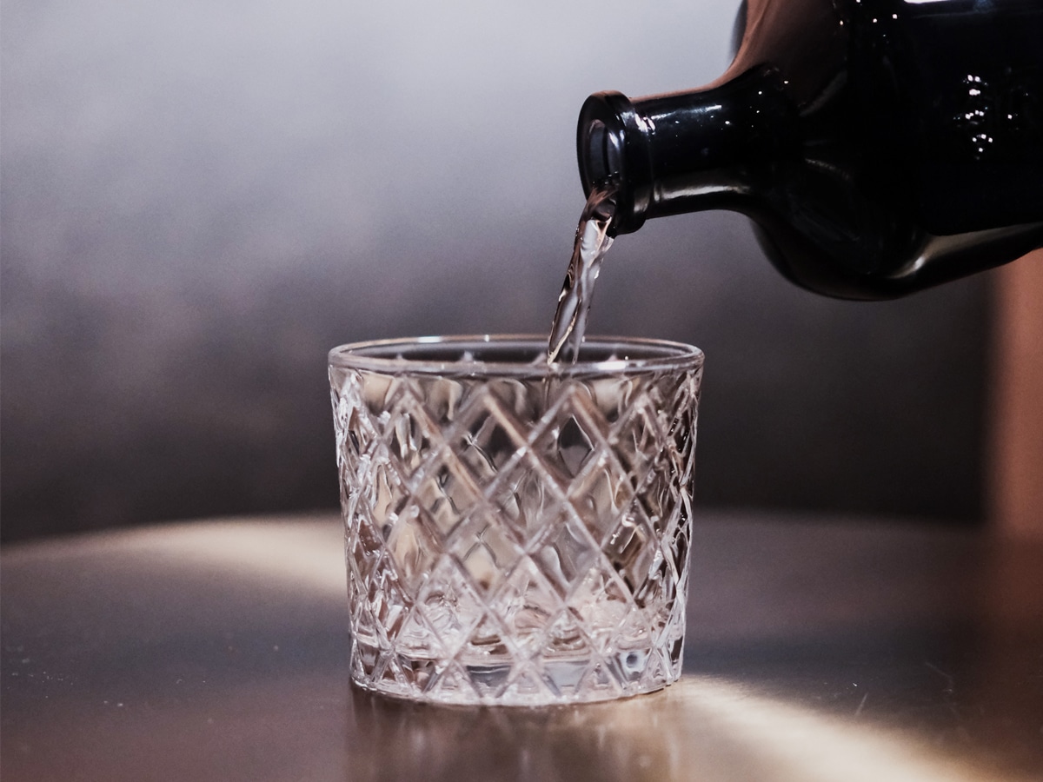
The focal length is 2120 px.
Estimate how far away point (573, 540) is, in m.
0.462
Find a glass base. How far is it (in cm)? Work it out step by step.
Position in the image: (517, 679)
Endpoints: (351, 679), (680, 672)
Span in the image = √((680 − 351)² + (679 − 672)²) = 329 px
True span ≈ 7.2 cm
Depth = focal length × true span ÷ span in the image = 2120 × 7.2 ÷ 329 = 46.4 cm
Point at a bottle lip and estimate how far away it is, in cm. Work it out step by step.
Position in the image: (615, 156)
Endpoints: (599, 93), (634, 230)
Span in the image = √((634 − 599)² + (230 − 93)²) = 141 px
True span ≈ 3.3 cm
Depth = focal length × true span ÷ span in the image = 2120 × 3.3 ÷ 141 = 49.6 cm
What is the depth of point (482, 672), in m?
0.462
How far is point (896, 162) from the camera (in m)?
0.518
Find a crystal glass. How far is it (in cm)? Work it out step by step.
Position in the image: (514, 515)
Endpoints: (499, 337), (533, 703)
Span in the image = √((533 − 499)² + (703 − 337)²) = 368 px
True span ≈ 8.1 cm
Depth = focal length × true span ÷ span in the image = 2120 × 8.1 ÷ 368 = 46.7 cm
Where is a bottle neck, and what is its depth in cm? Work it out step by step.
Position in the image: (683, 145)
Endpoints: (581, 172), (796, 118)
Span in the image = √((796 − 581)² + (172 − 118)²) = 222 px
True span ≈ 5.2 cm
Depth = focal length × true span ÷ span in the image = 2120 × 5.2 ÷ 222 = 49.7 cm
